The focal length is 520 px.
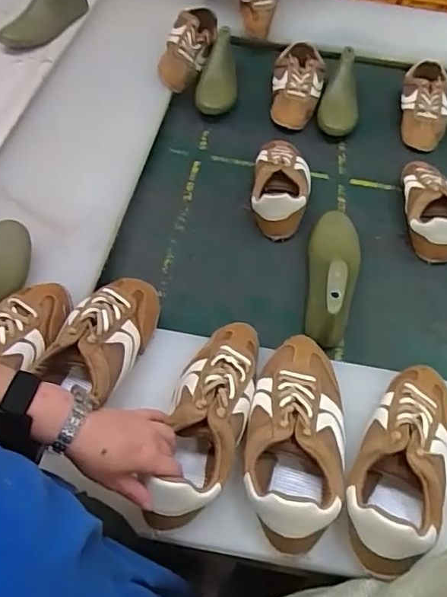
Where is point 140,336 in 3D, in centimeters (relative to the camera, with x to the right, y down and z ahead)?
(-10.3, 4.7, 64.2)

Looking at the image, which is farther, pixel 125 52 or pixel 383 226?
pixel 125 52

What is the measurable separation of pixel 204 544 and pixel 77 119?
747 mm

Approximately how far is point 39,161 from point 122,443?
0.57 meters

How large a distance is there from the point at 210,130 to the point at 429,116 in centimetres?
44.8

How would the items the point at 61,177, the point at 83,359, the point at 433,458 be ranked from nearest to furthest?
the point at 433,458 → the point at 83,359 → the point at 61,177

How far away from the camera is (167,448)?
0.51 m

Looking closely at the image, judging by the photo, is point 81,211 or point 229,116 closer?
point 81,211

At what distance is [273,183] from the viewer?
0.86 metres

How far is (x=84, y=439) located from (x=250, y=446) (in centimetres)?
17.2

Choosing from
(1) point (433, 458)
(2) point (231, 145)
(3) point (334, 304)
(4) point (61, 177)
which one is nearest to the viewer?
(1) point (433, 458)

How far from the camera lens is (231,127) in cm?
102.6

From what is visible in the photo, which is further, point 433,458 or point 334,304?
point 334,304

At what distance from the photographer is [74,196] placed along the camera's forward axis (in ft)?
2.66

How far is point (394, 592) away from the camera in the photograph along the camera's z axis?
451 mm

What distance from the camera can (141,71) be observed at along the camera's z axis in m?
1.00

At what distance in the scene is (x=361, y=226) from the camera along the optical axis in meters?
0.90

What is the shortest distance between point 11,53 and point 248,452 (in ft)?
3.00

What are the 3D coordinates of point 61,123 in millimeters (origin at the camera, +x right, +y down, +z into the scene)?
(-294, -316, 926)

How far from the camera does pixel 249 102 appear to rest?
108.6cm

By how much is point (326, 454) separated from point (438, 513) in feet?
0.40

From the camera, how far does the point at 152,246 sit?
82.3 centimetres

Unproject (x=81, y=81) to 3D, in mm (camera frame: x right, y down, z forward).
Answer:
(-273, -419, 985)
